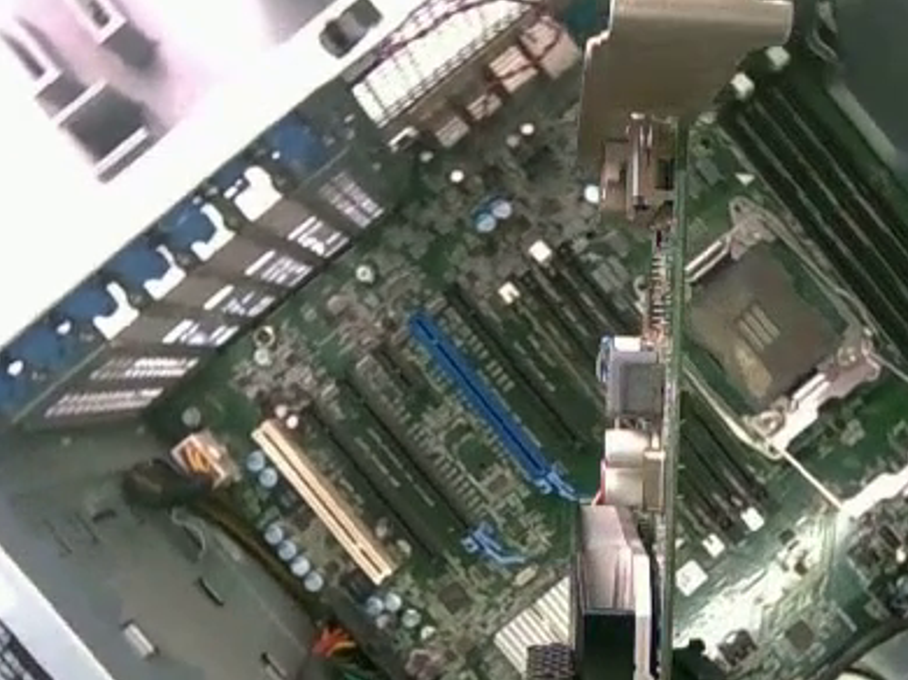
The bare CPU socket @ (776,322): how wide, in cm? Return JSON. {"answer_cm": 6.3}
Distance of the motherboard @ (534,359) from the lens, in cm? Return JSON. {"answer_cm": 41.0}
